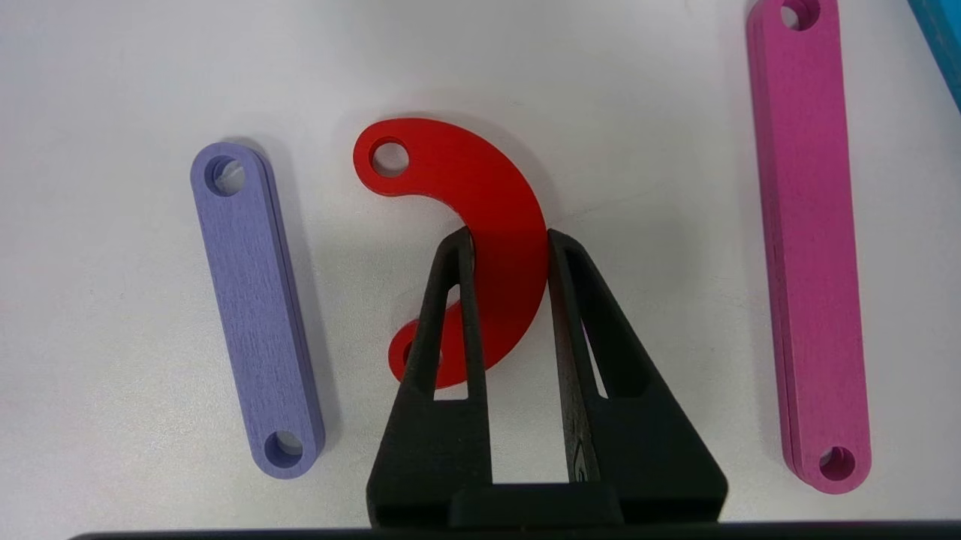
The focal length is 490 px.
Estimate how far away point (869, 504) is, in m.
0.130
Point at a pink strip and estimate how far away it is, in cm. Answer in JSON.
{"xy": [811, 248], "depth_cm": 11.9}
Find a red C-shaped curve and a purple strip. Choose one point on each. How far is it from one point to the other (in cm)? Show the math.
Red C-shaped curve: at (481, 187), depth: about 11.5 cm
Purple strip: at (255, 308), depth: about 12.3 cm
Difference across the image: about 6.5 cm
Depth difference = 12.3 - 11.5 = 0.8 cm
Distance = sqrt(difference across the image^2 + depth difference^2) = sqrt(6.5^2 + 0.8^2) = 6.5 cm
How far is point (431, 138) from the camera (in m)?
0.116
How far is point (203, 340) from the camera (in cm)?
13.1
